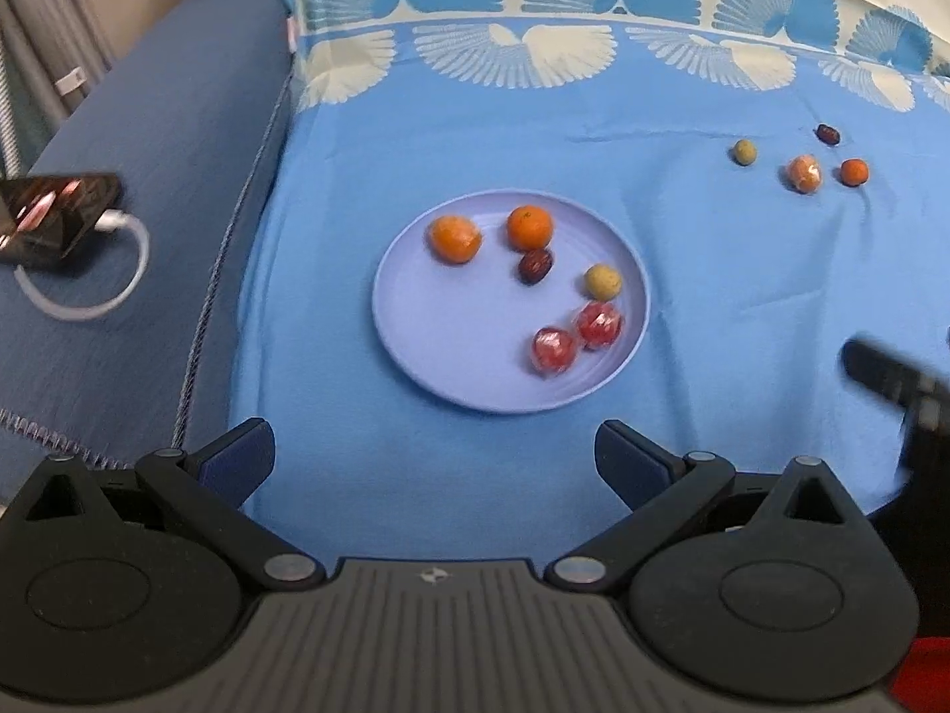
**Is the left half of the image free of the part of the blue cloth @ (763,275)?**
yes

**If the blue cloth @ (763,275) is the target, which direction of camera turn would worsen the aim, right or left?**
left

